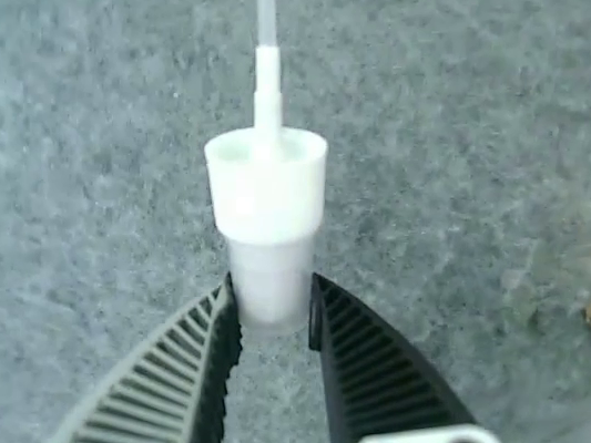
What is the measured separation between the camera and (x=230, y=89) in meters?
0.21

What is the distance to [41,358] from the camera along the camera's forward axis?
0.677 ft

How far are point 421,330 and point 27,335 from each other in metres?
0.16

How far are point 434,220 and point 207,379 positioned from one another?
0.14 m

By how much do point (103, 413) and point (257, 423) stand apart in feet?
0.40

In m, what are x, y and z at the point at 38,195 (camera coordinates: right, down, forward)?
(-0.106, -0.011, 0.209)

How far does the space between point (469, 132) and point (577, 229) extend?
0.202 feet

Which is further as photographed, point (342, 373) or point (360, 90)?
point (360, 90)

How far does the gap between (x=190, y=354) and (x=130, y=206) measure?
12.1 centimetres

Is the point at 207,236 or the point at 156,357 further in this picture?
the point at 207,236

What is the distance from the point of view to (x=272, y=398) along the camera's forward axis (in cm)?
20.0

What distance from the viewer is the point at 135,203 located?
20.9 cm

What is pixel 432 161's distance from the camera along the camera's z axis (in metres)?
0.21

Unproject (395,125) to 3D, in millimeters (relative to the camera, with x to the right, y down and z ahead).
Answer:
(42, -41, 212)

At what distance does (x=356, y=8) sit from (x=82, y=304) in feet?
0.55

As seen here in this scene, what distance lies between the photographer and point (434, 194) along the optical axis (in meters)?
0.21

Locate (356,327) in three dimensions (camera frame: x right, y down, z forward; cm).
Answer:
(1.4, 2.4, 11.3)

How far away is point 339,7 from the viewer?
0.21m

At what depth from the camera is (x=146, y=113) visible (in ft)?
0.69

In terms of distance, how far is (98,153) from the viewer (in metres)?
0.21
